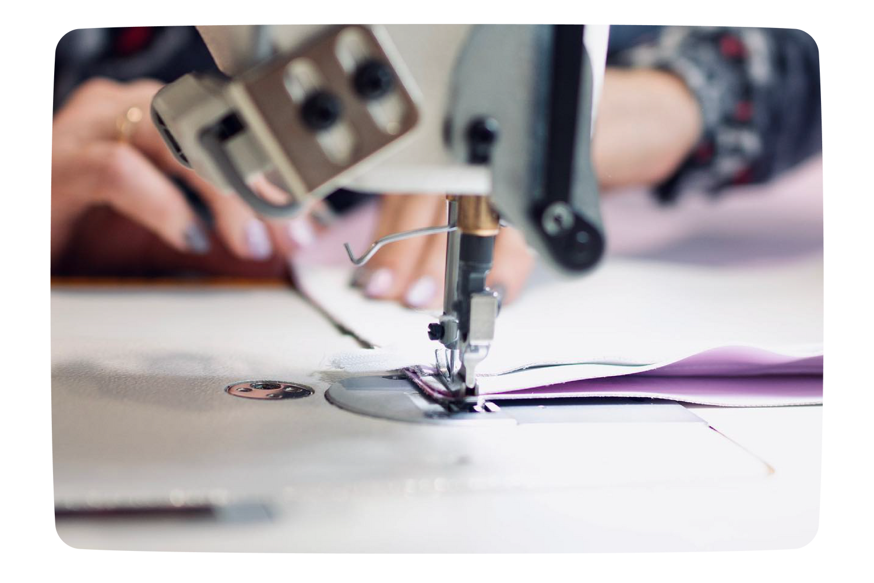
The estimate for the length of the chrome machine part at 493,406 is 112 millimeters.
